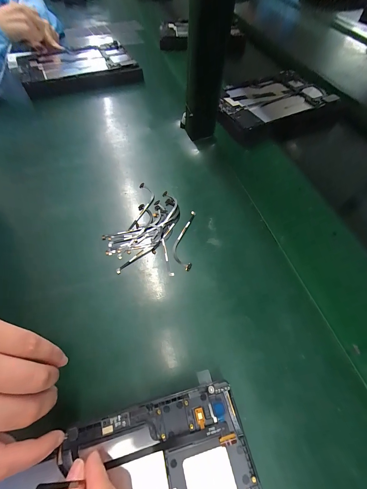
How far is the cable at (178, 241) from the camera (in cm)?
27.9
